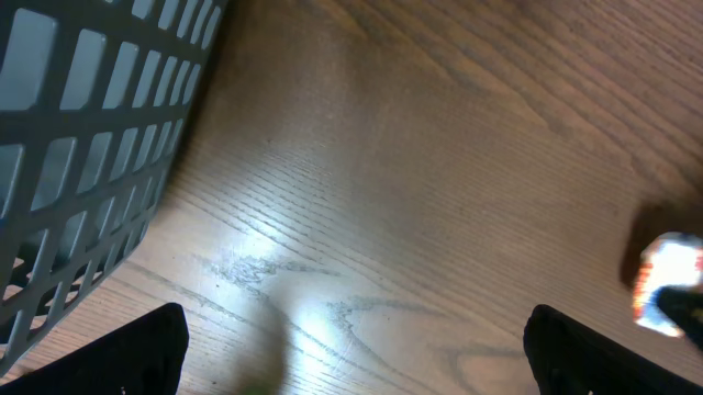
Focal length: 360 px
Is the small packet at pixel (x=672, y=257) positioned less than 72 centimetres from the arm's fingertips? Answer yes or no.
Yes.
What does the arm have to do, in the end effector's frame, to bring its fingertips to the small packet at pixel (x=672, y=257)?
Right by 25.7 centimetres, down by 9.6 centimetres and forward by 16.4 centimetres.
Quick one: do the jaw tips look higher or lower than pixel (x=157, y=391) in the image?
Higher.
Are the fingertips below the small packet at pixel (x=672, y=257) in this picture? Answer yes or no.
Yes.
